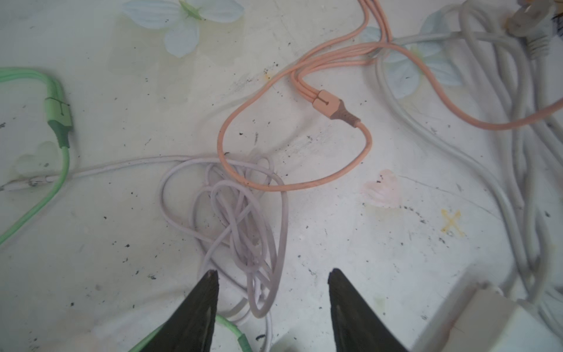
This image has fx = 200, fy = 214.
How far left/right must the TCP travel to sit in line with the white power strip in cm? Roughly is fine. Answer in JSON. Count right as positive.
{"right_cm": 16}
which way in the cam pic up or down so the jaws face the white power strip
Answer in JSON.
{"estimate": "down"}
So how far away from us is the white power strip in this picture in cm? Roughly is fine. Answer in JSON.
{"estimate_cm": 14}
